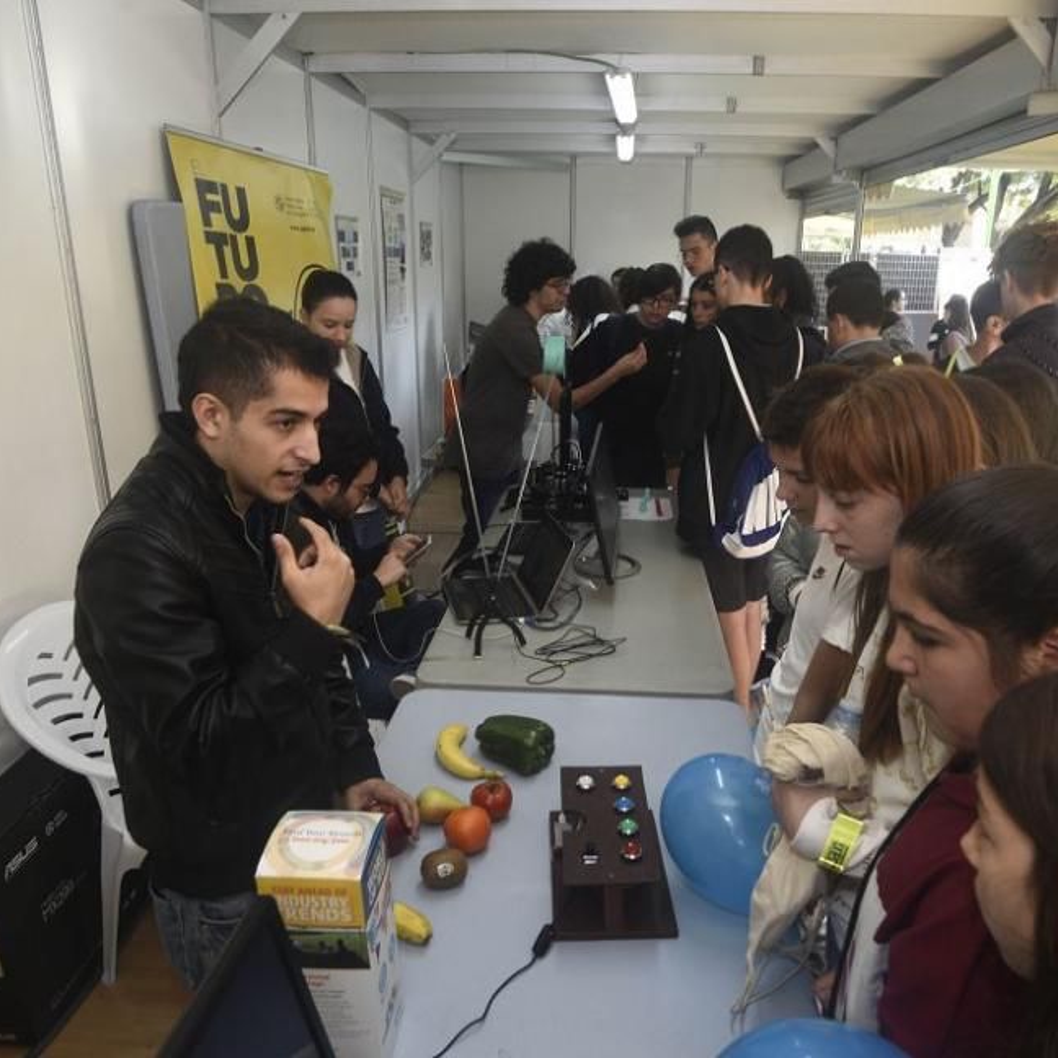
The estimated depth of the backpack from the camera is 212 cm.
The estimated depth of the cardboard box located at <18, 900> from the camera is 158 cm.
A ruler laid along the backpack would read about 51 cm.
As the crow flies, the cardboard box located at <18, 900> to the backpack located at <750, 484> is 154 cm.
